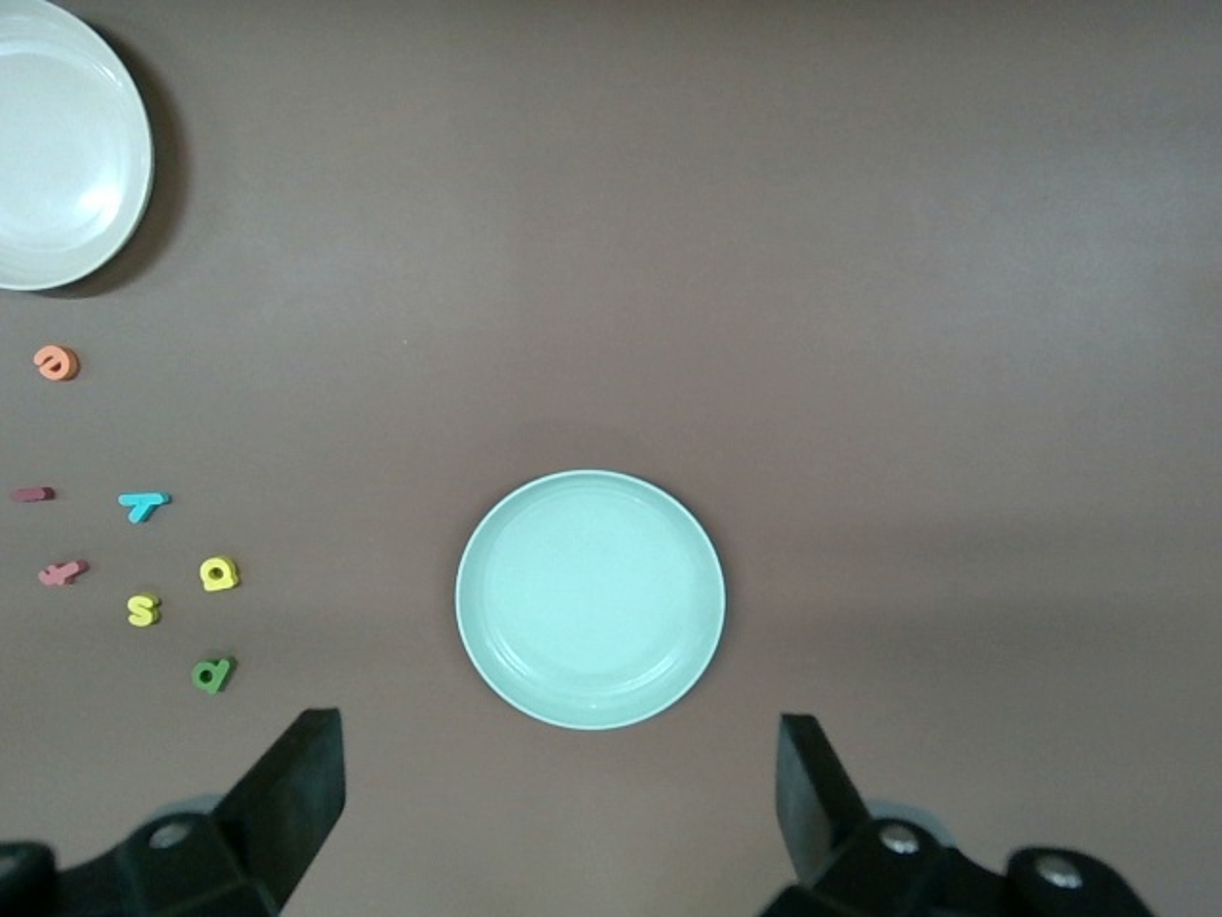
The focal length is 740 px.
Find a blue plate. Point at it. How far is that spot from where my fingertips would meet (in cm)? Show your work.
Where the fingertips would meet: pixel (567, 730), depth ≈ 16.4 cm
Blue plate: pixel (592, 587), depth ≈ 56.2 cm
Ahead = object depth - fingertip depth = 56.2 - 16.4 = 39.8 cm
Right of the fingertips ≈ -0.7 cm
Down from the fingertips ≈ 3.6 cm
Straight-line distance = sqrt(ahead^2 + right^2 + down^2) = sqrt(39.8^2 + (-0.7)^2 + 3.6^2) = 40.0 cm
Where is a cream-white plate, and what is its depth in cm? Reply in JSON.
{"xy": [73, 123], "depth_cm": 53.0}
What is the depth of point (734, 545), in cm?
55.9
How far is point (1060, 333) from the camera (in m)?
0.531
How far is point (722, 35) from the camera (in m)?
0.513
